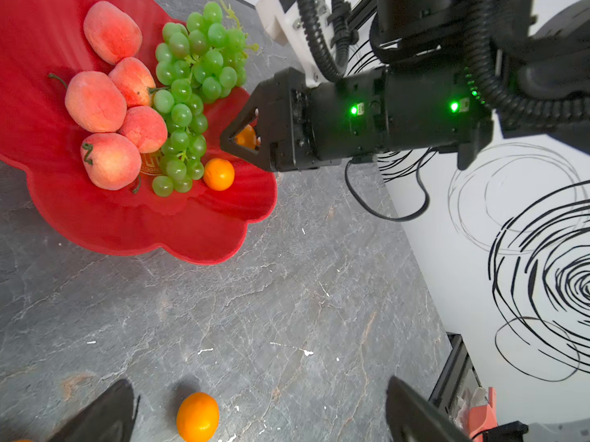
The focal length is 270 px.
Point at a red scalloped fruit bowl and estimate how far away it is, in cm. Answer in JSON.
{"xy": [136, 225], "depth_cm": 22.3}
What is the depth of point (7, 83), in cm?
18.4
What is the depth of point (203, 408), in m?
0.21
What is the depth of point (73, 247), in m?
0.21
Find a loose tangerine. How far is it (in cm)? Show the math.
Position in the image: (197, 418)
Endpoints: (179, 409), (216, 428)
Apparent size = √((216 - 179)² + (428 - 409)²) = 42 px
True size ≈ 3.2 cm
Distance from the camera = focal length · true size / apparent size = 270 · 3.2 / 42 = 20.6 cm
